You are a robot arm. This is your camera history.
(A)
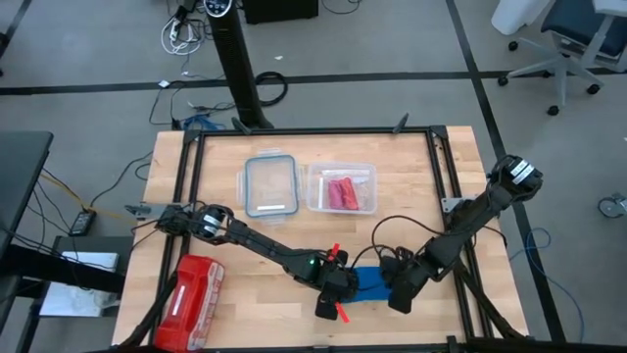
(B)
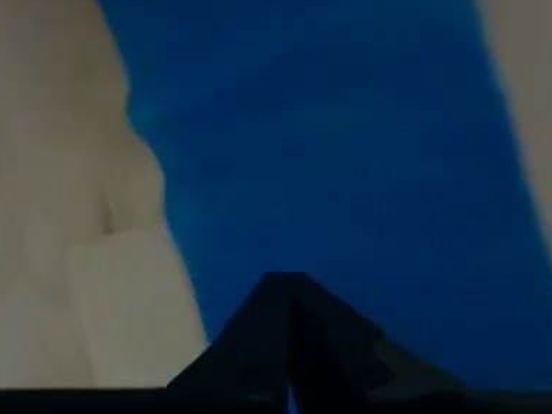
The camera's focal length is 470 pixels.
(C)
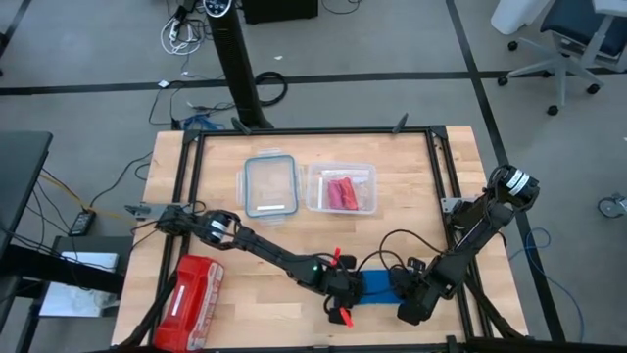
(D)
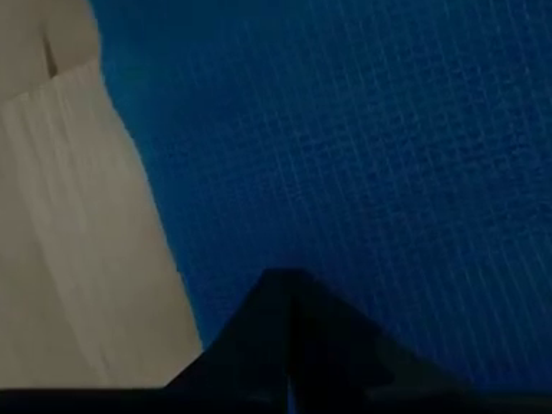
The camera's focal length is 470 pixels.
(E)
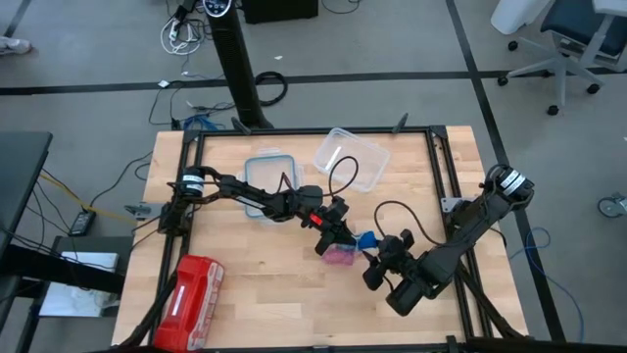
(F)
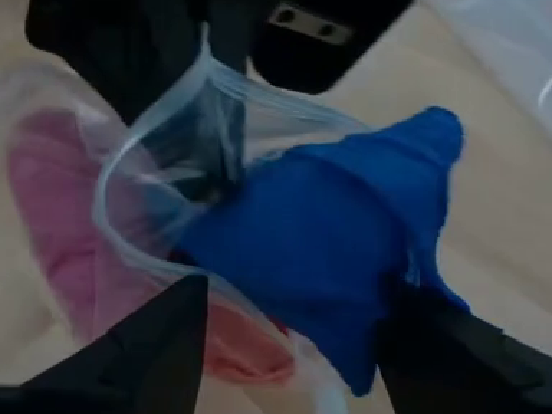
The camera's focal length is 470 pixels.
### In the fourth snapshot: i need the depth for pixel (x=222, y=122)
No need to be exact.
11 cm

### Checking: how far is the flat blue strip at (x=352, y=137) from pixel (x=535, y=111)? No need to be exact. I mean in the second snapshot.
5 cm

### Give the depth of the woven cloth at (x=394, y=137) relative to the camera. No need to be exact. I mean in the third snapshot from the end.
10 cm

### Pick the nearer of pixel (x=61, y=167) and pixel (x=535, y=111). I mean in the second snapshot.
Pixel (x=535, y=111)

